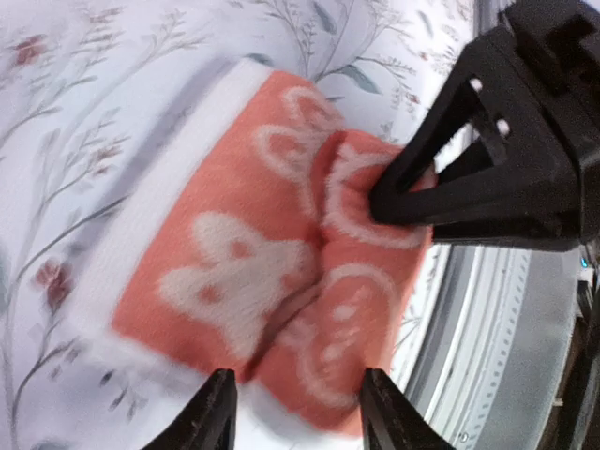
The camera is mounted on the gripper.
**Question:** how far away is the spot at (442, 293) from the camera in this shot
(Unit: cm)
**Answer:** approx. 21.4 centimeters

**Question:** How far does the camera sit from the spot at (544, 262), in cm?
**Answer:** approx. 31.4 centimeters

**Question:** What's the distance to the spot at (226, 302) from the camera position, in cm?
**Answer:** approx. 10.4 centimeters

